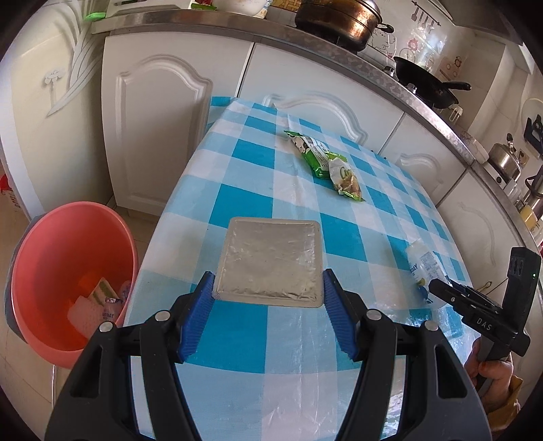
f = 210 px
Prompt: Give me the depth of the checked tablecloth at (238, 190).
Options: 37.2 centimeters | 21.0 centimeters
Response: 21.0 centimeters

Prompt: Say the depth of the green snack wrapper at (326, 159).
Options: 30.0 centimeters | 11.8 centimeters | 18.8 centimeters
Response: 30.0 centimeters

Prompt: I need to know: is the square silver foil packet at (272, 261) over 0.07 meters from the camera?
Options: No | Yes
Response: Yes

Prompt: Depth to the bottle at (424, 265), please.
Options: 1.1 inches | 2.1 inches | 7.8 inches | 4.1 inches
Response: 7.8 inches

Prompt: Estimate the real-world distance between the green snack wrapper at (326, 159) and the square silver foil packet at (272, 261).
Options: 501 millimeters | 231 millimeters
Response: 231 millimeters

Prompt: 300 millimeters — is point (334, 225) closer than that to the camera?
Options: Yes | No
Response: Yes

